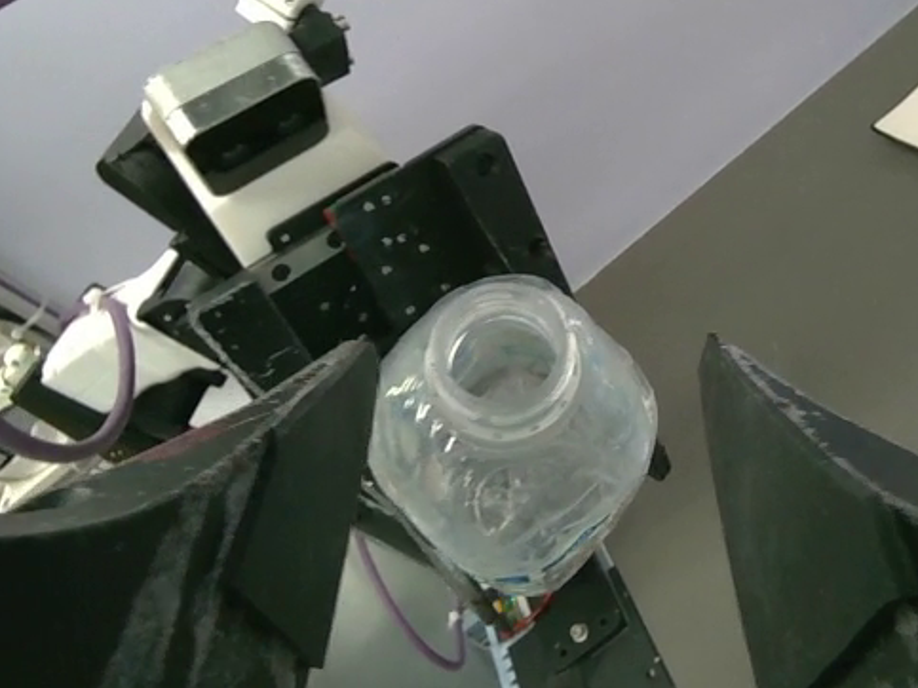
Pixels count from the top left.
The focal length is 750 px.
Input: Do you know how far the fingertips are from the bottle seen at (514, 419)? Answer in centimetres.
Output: 1.4
